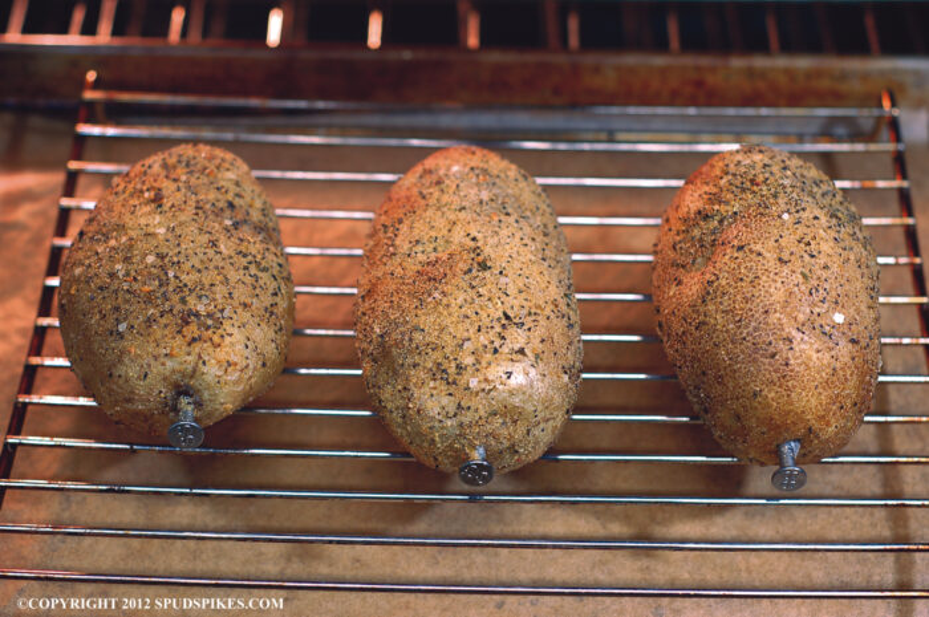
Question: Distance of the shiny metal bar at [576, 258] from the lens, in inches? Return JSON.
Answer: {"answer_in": 18.5}

